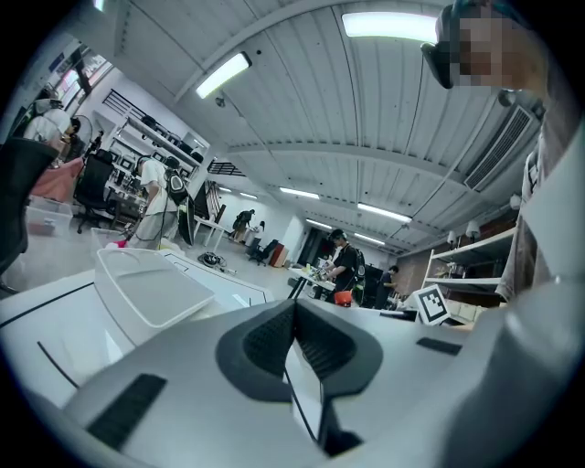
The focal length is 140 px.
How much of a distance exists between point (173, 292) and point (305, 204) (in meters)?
4.904

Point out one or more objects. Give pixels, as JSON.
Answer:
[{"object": "box", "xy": [145, 292]}]

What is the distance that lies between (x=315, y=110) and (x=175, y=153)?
280.5 cm

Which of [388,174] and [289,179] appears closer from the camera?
[388,174]

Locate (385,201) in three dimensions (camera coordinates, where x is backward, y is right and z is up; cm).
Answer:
(-286.9, 216.0, 73.7)

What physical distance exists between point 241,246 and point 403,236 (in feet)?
18.258

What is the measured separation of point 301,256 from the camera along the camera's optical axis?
16.201 feet

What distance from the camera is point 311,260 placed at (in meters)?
4.903

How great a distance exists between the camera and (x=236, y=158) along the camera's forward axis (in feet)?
11.573

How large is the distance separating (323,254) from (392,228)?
8.190 feet

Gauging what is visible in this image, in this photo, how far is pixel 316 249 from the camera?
4927 mm

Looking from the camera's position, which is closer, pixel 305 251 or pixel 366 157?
pixel 366 157

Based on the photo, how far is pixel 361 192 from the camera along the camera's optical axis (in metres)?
3.033

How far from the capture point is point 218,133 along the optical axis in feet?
9.178

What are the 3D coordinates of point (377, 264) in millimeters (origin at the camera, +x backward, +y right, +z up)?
(-4621, 3145, -1194)

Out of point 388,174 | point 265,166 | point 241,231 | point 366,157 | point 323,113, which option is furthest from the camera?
point 241,231

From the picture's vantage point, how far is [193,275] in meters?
0.473

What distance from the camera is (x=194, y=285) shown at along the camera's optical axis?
29.2 cm
